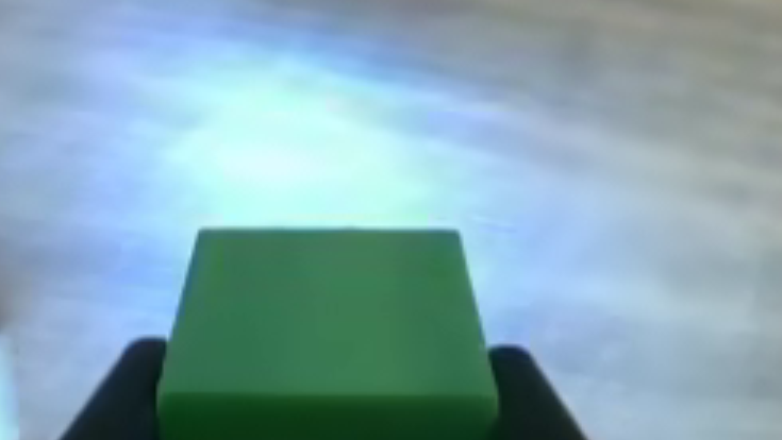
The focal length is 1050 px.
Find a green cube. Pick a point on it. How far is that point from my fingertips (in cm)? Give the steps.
Where the fingertips would meet: pixel (323, 405), depth: about 9.9 cm
Green cube: pixel (330, 387), depth: about 8.2 cm
Forward = object depth - fingertip depth = 8.2 - 9.9 = -1.7 cm
Right of the fingertips: about 0.0 cm
Down from the fingertips: about -0.7 cm
Straight-line distance = sqrt(forward^2 + right^2 + down^2) = sqrt((-1.7)^2 + 0.0^2 + (-0.7)^2) = 1.8 cm
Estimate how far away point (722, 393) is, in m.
0.218
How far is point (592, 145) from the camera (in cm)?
20.7
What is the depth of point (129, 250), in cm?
21.8
